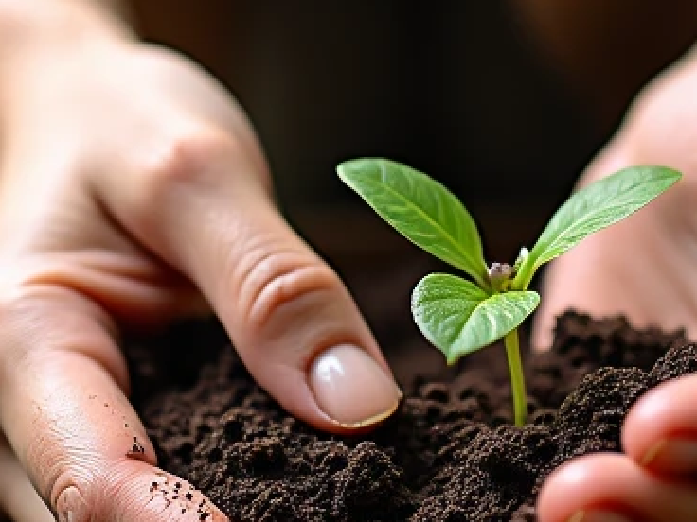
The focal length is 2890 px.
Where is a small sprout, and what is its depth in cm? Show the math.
Position in the image: (461, 248)
Edges: (408, 241), (679, 178)
Span in the image = √((679 - 408)² + (241 - 178)²) = 278 px
Real span ≈ 6.3 cm
Depth = focal length × real span / span in the image = 2890 × 6.3 / 278 = 65.5 cm
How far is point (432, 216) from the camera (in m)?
0.665
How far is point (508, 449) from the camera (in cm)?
65.5
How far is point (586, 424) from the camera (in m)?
0.651
